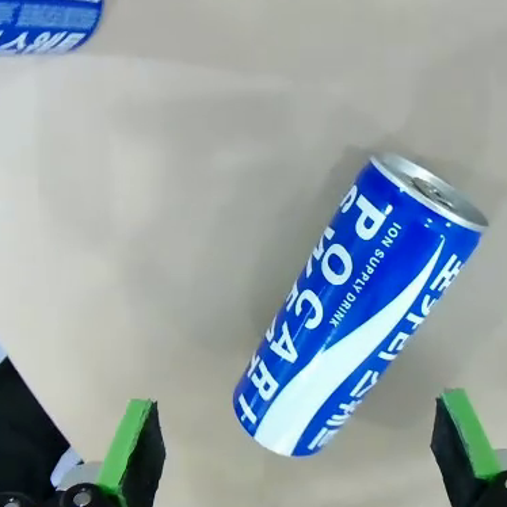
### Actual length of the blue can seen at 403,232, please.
Around 13.8 centimetres.

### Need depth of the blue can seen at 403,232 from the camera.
Around 15.9 centimetres.

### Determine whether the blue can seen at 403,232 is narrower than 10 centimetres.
Yep.

